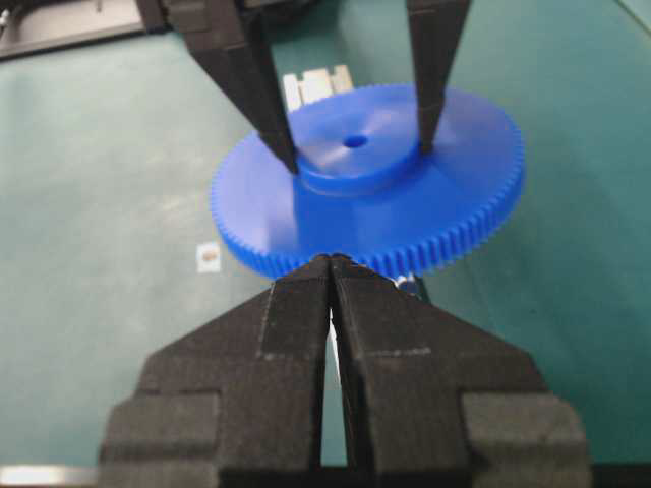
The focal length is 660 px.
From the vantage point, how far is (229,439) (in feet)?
0.255

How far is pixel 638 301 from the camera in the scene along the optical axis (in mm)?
417

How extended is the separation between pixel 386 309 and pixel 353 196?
183mm

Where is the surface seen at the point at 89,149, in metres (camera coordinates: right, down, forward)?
(-0.217, -0.097, 0.616)

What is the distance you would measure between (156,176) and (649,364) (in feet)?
1.333

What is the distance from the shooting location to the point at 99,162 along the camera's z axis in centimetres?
60.1

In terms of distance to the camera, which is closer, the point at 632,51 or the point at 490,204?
the point at 490,204

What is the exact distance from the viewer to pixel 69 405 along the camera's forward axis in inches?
16.57

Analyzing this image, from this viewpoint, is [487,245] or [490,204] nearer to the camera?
[490,204]

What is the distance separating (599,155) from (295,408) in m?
0.497

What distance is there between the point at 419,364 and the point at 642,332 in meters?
0.358

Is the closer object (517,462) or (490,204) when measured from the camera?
(517,462)

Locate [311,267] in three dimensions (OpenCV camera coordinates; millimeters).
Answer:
(-2, 3, 144)

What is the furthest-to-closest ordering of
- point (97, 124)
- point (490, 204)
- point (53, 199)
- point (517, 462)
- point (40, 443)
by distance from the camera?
point (97, 124) > point (53, 199) > point (40, 443) > point (490, 204) > point (517, 462)

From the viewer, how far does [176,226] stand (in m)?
0.526

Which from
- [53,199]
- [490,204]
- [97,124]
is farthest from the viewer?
[97,124]

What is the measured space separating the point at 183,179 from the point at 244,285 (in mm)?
142

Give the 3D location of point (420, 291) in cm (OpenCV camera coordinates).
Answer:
(6.6, 2.5, 44.1)

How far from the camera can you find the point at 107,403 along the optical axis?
1.372ft

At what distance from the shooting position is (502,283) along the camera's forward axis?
0.441 m

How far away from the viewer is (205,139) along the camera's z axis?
0.603 m

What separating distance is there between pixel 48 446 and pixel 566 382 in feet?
1.022

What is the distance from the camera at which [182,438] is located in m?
0.078
